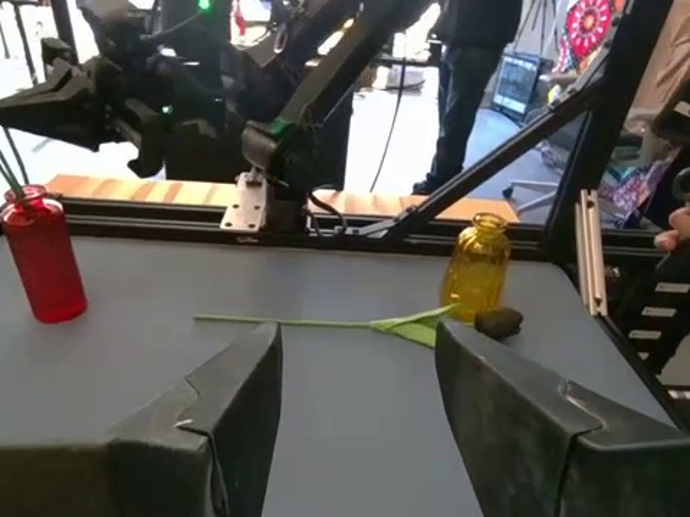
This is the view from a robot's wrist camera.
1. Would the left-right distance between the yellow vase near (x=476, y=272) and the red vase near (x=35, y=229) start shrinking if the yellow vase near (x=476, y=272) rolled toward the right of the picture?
no
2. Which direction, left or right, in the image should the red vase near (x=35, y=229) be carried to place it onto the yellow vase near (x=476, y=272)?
right
